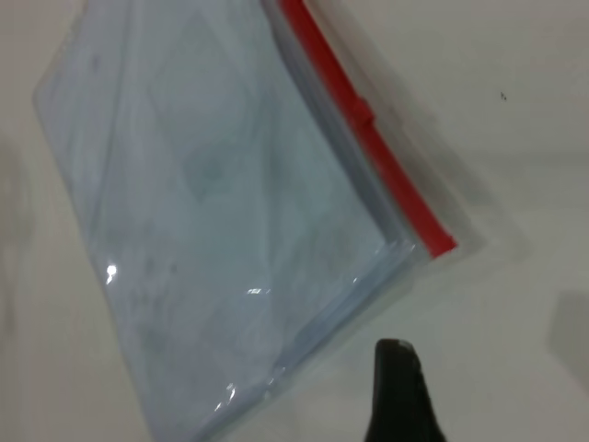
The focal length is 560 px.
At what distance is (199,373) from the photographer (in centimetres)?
32.2

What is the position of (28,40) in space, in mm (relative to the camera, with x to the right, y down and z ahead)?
(-217, -153, 468)

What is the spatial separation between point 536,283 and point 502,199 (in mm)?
33

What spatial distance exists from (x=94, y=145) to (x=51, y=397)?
0.652ft

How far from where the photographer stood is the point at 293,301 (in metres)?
0.28

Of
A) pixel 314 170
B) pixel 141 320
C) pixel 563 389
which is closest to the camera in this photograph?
pixel 563 389

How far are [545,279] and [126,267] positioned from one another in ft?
0.86

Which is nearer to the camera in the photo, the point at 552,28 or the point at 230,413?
the point at 552,28

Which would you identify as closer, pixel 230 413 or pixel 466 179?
pixel 466 179

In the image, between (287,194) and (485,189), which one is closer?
(485,189)

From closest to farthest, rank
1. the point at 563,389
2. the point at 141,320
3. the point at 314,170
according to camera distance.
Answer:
the point at 563,389 < the point at 314,170 < the point at 141,320

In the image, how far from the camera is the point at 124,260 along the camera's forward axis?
1.225 ft

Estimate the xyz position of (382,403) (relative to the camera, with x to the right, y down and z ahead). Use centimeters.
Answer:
(1.6, 3.0, 9.4)

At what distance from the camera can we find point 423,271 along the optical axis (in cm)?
23.2

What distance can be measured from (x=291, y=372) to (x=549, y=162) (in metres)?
0.15

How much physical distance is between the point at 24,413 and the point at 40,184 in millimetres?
191

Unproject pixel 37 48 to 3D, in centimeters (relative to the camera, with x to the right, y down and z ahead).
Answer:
(-20.4, -14.4, 45.8)

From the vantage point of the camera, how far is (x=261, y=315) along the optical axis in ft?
0.95

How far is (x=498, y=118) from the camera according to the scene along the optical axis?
21.3 cm

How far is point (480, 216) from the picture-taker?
0.712 ft

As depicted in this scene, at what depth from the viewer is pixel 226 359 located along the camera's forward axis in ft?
1.00

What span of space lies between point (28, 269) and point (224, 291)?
237 mm

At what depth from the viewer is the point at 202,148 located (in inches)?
12.68
